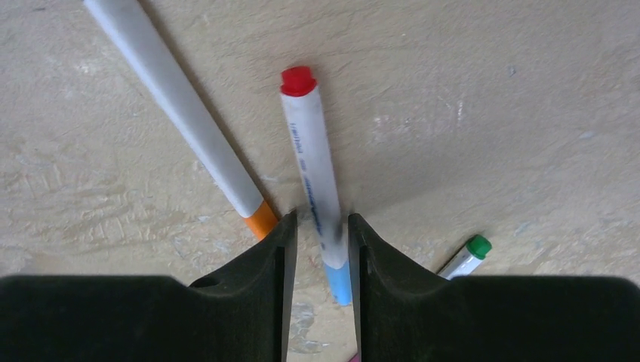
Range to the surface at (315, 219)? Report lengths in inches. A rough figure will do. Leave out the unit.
6
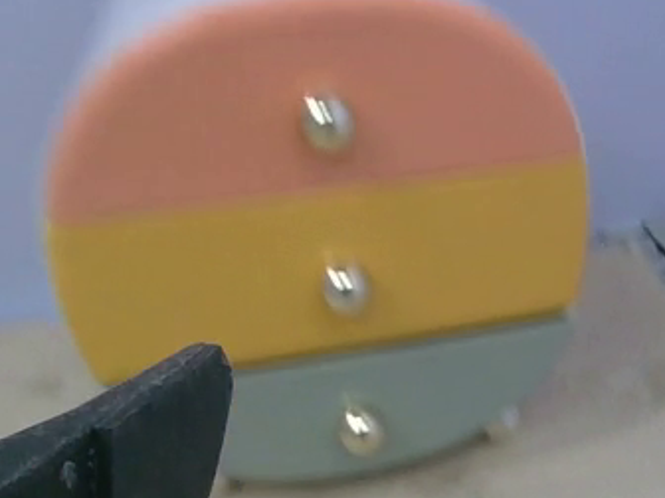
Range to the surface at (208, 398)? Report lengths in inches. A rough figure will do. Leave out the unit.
6
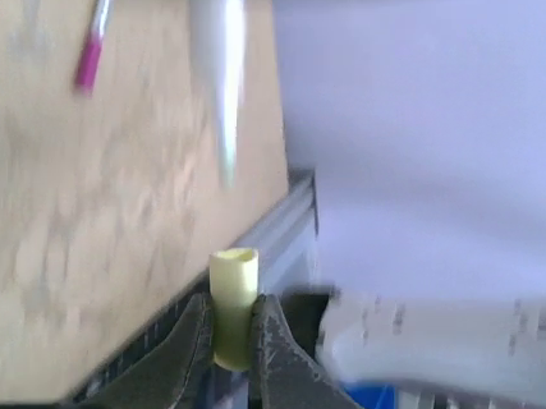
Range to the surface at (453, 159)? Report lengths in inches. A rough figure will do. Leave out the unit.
26
